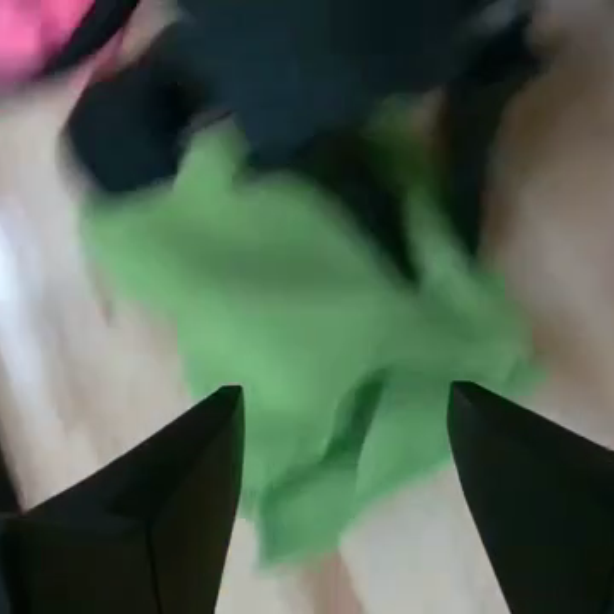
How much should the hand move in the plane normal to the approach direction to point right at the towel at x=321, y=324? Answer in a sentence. Go 0.2 centimetres right and 2.9 centimetres down.
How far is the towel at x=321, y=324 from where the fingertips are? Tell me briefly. 12.3 centimetres.
